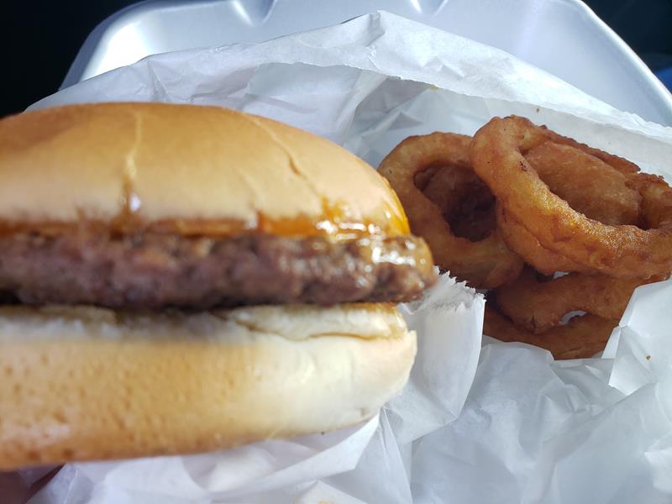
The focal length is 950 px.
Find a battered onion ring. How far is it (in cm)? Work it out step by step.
Pixel: (564, 299)
Opposite edges: (498, 304), (649, 282)
Apparent size = sqrt((649 - 498)^2 + (304 - 282)^2) = 153 px
True size ≈ 6.3 cm
Depth = focal length * true size / apparent size = 950 * 6.3 / 153 = 39.1 cm
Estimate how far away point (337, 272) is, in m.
0.27
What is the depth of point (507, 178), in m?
0.37
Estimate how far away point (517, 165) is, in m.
0.37
